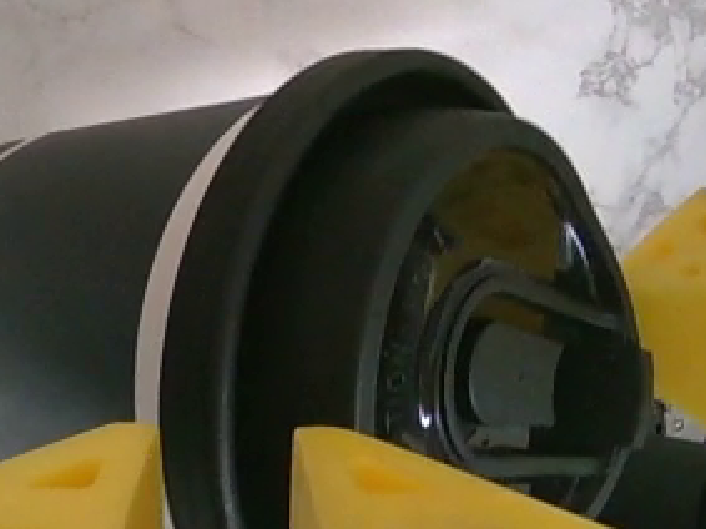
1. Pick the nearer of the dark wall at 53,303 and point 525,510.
point 525,510
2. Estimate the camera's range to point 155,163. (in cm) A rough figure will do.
13
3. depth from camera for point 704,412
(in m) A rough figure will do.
0.17
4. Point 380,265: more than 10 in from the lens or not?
no
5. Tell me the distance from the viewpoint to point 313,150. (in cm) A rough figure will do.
12
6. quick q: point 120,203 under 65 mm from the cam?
no
